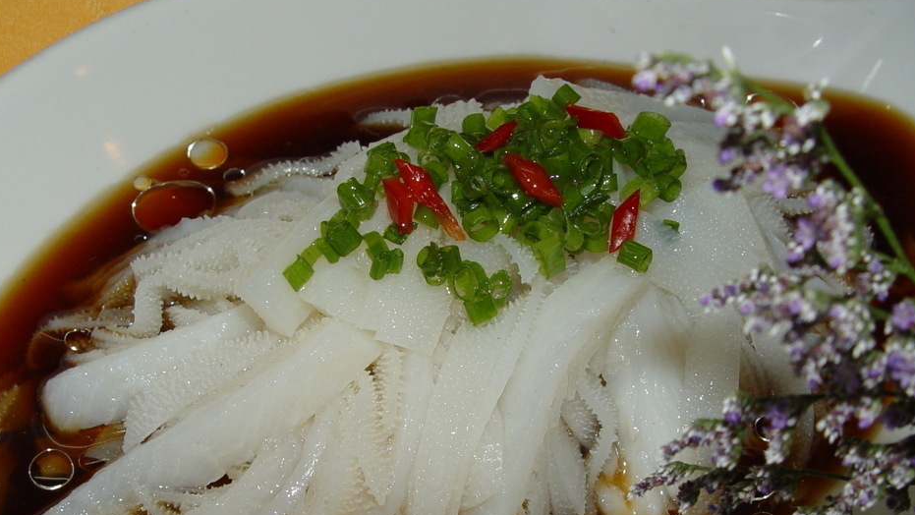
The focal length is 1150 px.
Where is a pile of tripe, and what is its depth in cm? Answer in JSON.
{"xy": [409, 362], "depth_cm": 20.3}
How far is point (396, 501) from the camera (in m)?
0.204
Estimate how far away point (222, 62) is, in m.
0.262
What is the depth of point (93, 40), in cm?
24.4
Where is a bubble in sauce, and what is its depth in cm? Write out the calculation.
Position in the image: (172, 202)
Opposite edges: (133, 212), (213, 193)
Apparent size = sqrt((213 - 133)**2 + (212 - 193)**2) = 82 px
Actual size ~ 1.8 cm
Depth = focal length * actual size / apparent size = 1150 * 1.8 / 82 = 25.2 cm
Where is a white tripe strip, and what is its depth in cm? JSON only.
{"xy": [196, 444], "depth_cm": 20.5}
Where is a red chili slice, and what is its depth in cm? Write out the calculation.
Position in the image: (428, 197)
Opposite edges: (397, 157), (464, 240)
Apparent size = sqrt((464 - 397)**2 + (240 - 157)**2) = 107 px
Actual size ~ 1.9 cm
Depth = focal length * actual size / apparent size = 1150 * 1.9 / 107 = 20.4 cm
